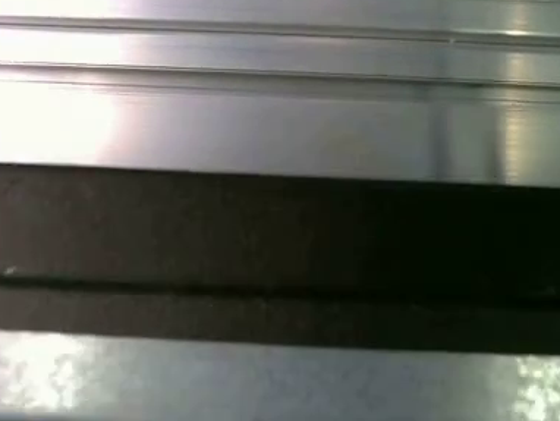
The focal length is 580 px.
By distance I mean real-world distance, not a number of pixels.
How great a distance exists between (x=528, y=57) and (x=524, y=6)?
20mm

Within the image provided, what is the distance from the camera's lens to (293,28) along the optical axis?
8.61 inches

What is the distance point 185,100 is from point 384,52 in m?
0.079

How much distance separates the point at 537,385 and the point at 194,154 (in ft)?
0.492

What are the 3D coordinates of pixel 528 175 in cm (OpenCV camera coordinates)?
(9.6, -1.4, 22.1)

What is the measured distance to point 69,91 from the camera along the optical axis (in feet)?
0.740

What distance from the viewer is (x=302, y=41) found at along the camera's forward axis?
0.220 metres

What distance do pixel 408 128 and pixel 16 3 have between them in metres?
0.159

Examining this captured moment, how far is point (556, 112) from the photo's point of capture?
0.716 feet

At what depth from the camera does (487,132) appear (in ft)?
0.723

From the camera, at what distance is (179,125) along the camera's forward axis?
0.225 meters

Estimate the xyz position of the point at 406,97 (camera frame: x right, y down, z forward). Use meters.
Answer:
(0.049, -0.044, 0.221)

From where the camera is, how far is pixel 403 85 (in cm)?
22.1

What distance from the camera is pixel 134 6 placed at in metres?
0.220

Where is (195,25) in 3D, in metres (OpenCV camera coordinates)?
(-0.032, -0.071, 0.220)

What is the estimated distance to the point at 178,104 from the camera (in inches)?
8.83

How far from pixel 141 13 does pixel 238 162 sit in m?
0.068

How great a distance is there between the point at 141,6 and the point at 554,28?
0.160 meters
